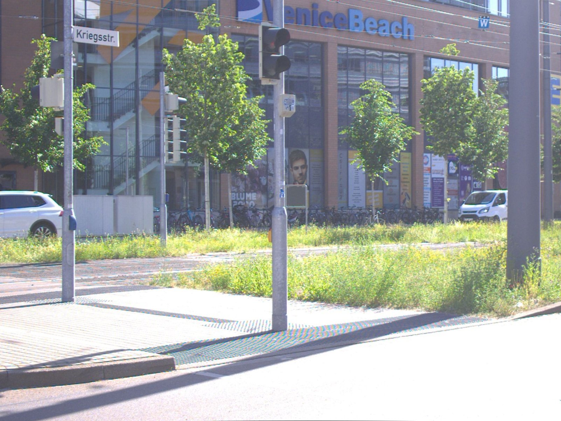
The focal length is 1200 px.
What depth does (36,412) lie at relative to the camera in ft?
27.4

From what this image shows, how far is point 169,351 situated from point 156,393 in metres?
1.99

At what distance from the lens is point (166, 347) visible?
1136 centimetres

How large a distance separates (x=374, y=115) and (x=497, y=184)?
36.5ft

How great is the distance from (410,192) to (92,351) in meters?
64.2

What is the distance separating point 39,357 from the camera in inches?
388

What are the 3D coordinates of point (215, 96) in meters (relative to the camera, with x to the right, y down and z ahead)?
(-1.94, -3.38, 35.99)

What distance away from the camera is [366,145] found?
191ft

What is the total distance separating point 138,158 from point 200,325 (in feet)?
154

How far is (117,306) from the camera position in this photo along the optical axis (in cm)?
1467

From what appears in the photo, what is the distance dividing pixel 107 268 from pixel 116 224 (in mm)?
8629

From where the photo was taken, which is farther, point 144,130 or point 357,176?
point 357,176

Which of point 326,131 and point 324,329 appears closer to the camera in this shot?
point 324,329

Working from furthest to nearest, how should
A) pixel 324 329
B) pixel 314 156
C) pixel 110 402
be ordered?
1. pixel 314 156
2. pixel 324 329
3. pixel 110 402

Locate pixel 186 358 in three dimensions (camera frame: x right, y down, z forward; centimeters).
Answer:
(-83, 129, 1058)

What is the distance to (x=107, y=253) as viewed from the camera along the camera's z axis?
27905 mm

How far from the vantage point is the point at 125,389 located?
9.13 metres

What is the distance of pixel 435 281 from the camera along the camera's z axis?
1529 centimetres

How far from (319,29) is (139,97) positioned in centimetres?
1365

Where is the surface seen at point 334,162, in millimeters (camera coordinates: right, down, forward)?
(3138, -2766, 69420)

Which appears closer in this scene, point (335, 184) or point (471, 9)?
point (335, 184)

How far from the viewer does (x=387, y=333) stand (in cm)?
1245

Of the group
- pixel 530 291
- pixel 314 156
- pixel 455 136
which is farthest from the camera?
pixel 314 156
